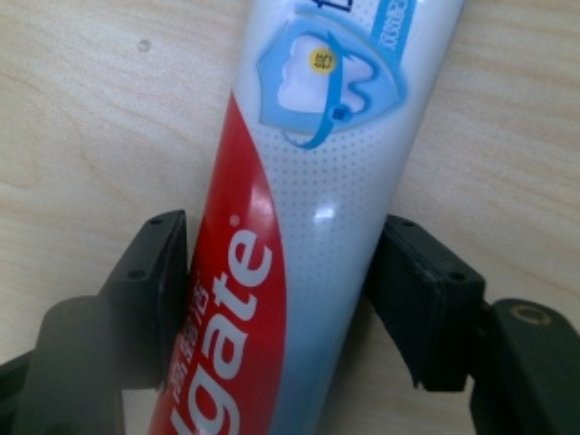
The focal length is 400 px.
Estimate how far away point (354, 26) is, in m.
0.064
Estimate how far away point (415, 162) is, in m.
0.107
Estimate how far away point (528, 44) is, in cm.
10.1
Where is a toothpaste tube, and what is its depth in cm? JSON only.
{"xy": [343, 58], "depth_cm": 6.5}
